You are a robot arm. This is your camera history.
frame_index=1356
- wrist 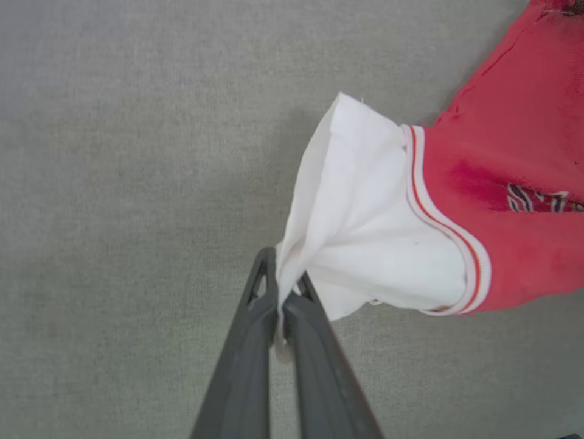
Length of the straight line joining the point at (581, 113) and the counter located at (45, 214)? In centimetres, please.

Approx. 38.3 centimetres.

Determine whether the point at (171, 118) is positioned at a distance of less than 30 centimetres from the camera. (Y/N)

Y.

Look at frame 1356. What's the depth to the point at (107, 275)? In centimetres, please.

Approx. 16.0 centimetres.

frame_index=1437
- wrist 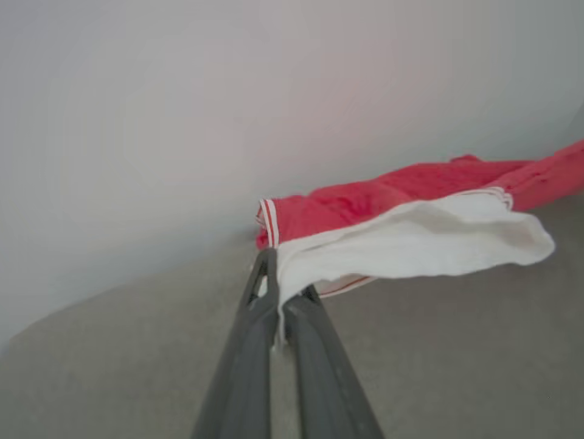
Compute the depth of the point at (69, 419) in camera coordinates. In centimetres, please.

Approx. 27.7 centimetres.

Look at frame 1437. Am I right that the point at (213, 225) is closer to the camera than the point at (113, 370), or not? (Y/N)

N.

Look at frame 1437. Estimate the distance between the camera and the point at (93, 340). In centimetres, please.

Approx. 33.2 centimetres.

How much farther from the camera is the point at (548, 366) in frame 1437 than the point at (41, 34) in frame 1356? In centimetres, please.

6.4 centimetres.

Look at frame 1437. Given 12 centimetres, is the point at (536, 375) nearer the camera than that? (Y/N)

N.

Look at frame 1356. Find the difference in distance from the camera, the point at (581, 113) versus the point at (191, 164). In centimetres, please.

Approx. 5.3 centimetres.

